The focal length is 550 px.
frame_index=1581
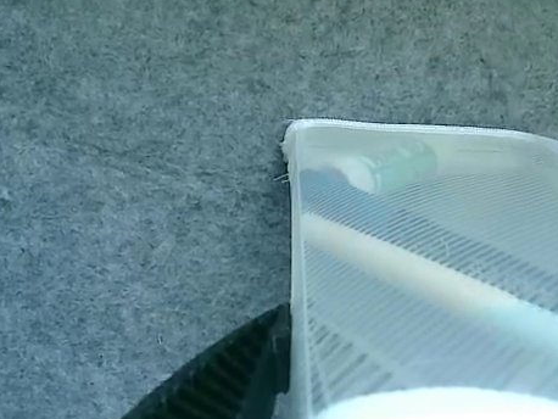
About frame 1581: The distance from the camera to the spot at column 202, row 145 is 9.9 inches.
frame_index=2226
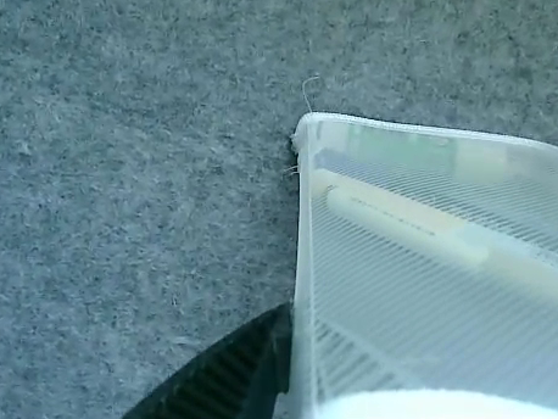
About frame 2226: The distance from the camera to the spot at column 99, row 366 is 10.5 inches.
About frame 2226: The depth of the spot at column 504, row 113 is 10.1 inches.
